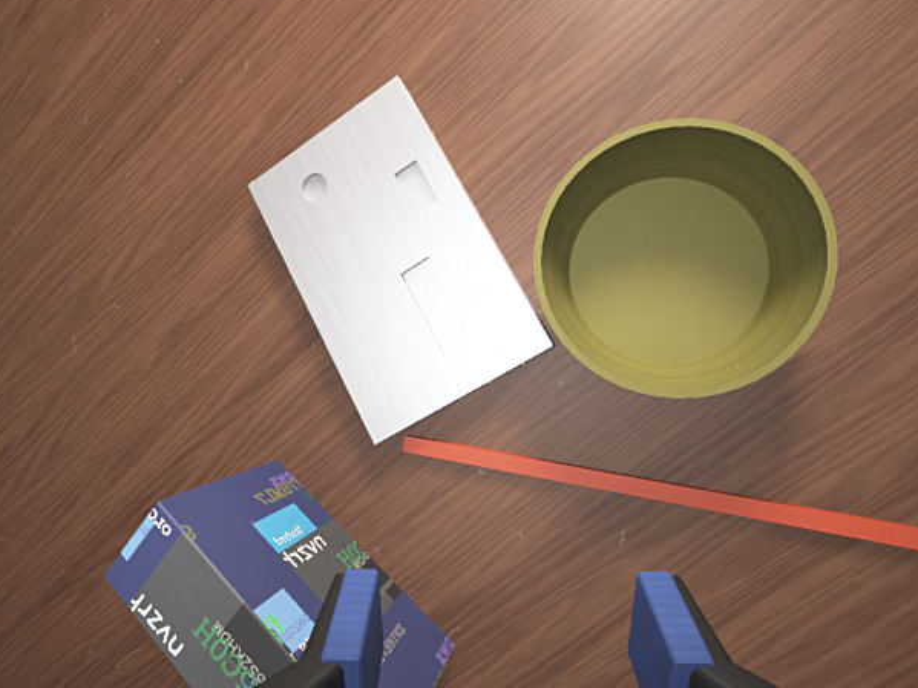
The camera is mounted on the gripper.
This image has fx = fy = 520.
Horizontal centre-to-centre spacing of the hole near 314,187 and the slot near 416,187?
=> 59 millimetres.
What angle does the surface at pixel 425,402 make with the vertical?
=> 90 deg.
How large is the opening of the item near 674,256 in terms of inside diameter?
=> 105 millimetres.
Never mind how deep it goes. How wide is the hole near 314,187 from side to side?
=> 16 millimetres.
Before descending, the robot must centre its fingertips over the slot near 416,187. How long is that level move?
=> 161 millimetres.
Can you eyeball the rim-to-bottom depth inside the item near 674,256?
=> 35 millimetres.
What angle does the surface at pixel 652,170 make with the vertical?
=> 20 deg.
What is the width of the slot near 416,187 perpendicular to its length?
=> 14 millimetres.
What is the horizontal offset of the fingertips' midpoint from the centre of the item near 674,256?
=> 113 millimetres.
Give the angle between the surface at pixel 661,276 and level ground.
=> 0 deg.
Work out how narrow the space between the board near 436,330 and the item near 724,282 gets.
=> 11 millimetres.
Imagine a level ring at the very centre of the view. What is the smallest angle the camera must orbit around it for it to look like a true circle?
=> 15 deg.
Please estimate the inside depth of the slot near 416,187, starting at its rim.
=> 3 millimetres.
